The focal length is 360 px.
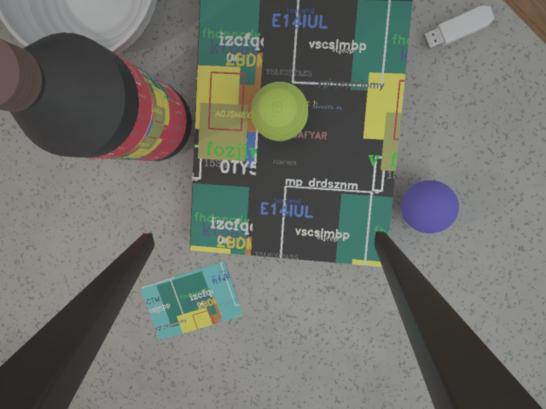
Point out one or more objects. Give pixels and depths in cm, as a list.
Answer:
- ball (279,111): 24.5 cm
- book (338,144): 28.5 cm
- USB stick (460,26): 28.2 cm
- bottle (90,101): 18.6 cm
- card (192,301): 33.3 cm

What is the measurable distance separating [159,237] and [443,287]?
0.26 meters

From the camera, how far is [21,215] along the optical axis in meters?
0.34

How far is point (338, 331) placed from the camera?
0.32 m

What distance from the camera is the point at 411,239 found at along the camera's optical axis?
31.0 cm

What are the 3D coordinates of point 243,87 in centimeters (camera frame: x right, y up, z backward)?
(-2.4, 9.5, -28.7)

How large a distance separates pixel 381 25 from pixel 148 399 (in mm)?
394

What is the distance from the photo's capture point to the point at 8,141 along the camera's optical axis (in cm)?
33.5

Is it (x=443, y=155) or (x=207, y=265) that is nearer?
(x=443, y=155)

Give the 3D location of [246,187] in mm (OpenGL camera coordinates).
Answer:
(-22, 15, -295)

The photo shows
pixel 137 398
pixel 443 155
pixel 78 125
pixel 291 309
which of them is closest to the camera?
pixel 78 125

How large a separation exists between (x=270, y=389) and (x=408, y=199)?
0.22 meters

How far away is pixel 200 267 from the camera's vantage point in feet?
1.08

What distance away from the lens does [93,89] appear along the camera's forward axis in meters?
0.19

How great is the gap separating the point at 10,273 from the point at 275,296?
0.26m

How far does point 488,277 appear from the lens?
0.31 metres

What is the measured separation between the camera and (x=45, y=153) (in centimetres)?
33.3

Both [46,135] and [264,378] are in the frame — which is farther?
[264,378]
